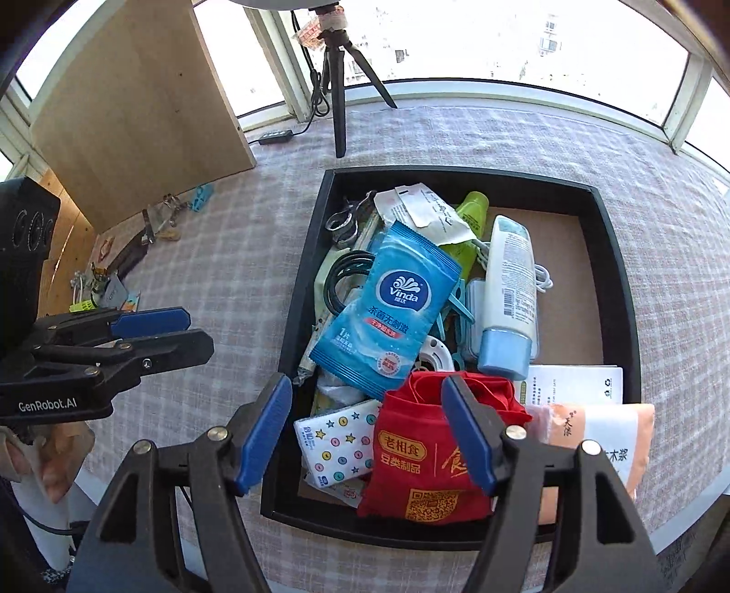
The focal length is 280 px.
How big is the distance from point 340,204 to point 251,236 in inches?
4.91

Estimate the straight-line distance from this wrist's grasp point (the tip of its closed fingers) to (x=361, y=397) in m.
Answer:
0.09

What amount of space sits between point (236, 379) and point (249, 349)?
1.42 inches

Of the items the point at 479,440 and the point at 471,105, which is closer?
the point at 479,440

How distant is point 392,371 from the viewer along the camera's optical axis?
0.597 feet

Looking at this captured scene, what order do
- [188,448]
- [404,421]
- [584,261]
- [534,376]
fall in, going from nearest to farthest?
[188,448]
[404,421]
[534,376]
[584,261]

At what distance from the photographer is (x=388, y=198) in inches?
10.47

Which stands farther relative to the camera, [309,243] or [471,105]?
[471,105]

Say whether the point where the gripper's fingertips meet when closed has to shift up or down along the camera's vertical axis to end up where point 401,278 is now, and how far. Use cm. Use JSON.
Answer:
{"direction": "up", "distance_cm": 5.4}

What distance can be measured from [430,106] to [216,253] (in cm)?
39.5

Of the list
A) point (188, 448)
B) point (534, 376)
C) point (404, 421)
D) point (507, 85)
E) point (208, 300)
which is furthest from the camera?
point (507, 85)

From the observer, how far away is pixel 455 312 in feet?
0.72

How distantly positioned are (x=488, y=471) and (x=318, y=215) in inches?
9.75

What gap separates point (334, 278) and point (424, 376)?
109 millimetres

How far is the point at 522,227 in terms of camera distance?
0.700 ft

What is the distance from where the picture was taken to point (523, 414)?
14.0 cm

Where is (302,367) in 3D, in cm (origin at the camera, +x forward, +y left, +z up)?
(21.0, 4.8, -4.9)

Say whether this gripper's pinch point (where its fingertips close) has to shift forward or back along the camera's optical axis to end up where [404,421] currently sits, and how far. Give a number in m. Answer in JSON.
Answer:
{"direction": "forward", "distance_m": 0.028}

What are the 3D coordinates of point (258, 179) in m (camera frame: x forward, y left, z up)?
(0.367, 0.159, 0.186)

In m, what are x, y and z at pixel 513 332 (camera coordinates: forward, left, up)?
(0.172, -0.101, -0.019)

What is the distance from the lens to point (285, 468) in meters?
0.20

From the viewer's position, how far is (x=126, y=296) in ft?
1.15

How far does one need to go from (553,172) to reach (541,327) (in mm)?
225

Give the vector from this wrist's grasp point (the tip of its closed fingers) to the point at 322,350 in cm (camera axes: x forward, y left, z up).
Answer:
(5.5, 3.0, 0.6)

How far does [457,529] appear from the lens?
15.5 centimetres

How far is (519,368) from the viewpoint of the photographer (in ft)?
0.54

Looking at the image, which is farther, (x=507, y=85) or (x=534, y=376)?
(x=507, y=85)
